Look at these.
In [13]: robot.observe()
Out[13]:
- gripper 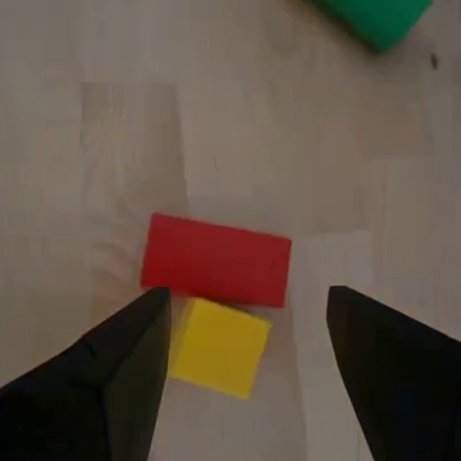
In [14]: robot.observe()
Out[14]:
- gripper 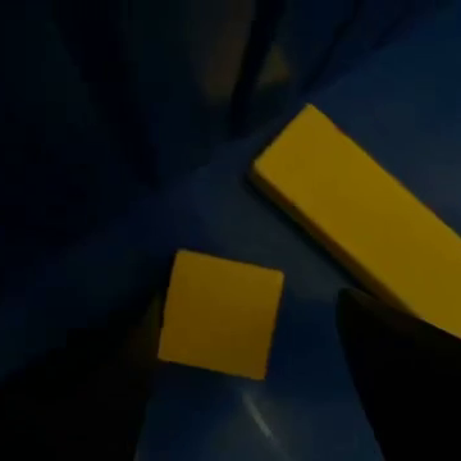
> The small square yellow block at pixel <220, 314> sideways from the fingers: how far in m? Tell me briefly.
Best guess: 0.008 m to the left.
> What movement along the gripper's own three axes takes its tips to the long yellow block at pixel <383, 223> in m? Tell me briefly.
0.042 m to the right, 0.016 m up and 0.023 m forward in the hand's frame.
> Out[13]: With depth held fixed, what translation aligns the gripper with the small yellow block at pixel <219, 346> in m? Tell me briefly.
You'd go 0.008 m to the left and 0.036 m down.
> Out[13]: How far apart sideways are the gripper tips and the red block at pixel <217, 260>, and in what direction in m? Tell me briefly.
0.009 m to the left.
